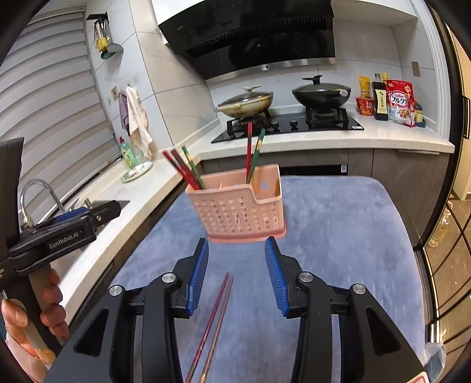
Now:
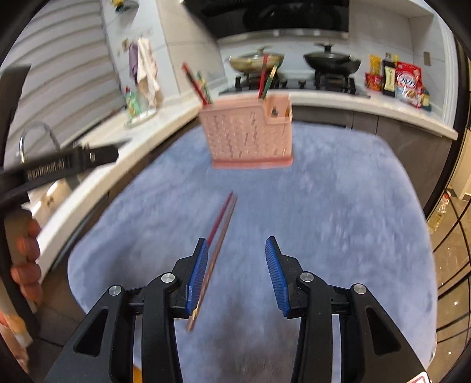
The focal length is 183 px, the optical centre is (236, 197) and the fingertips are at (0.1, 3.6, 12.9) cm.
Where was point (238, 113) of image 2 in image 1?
[226, 197]
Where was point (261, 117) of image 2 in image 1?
[250, 198]
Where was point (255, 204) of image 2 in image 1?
[250, 283]
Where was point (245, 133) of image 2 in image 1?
[236, 214]
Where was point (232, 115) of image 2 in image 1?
[221, 199]
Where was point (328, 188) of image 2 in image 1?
[321, 260]
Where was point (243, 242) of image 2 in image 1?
[239, 323]
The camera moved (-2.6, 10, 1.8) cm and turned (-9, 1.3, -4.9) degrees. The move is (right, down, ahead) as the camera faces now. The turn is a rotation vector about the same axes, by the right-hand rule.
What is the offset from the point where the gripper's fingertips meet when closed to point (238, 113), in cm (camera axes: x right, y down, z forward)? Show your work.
In image 1: (226, 197)
Lens distortion: too large to triangulate
Depth: about 31.5 cm
Right of the camera: about 0.2 cm
Down from the camera: about -15.6 cm
Offset = (right, down, depth) - fingertips = (0.2, -15.6, 31.5) - (0.1, 3.6, 12.9) = (0.1, -19.2, 18.6) cm
Would the fingertips close on that exact spot? no
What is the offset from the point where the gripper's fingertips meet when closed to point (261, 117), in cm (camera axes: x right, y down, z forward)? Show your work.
In image 1: (250, 198)
Lens distortion: too large to triangulate
Depth: about 31.2 cm
Right of the camera: about 4.6 cm
Down from the camera: about -14.9 cm
Offset = (right, down, depth) - fingertips = (4.6, -14.9, 31.2) - (0.1, 3.6, 12.9) = (4.5, -18.5, 18.3) cm
Would the fingertips close on that exact spot? no
